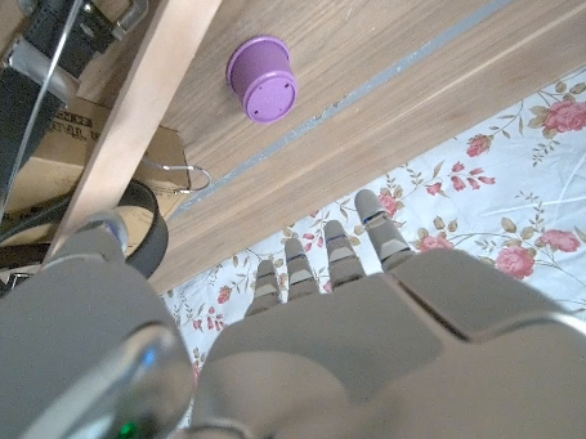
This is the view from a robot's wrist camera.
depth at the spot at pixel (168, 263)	22.8 inches
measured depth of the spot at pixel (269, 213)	22.0 inches
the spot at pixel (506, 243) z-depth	20.2 inches
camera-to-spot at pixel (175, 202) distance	11.4 inches
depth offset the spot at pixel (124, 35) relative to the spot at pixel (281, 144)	-7.6 inches
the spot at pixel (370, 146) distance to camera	19.2 inches
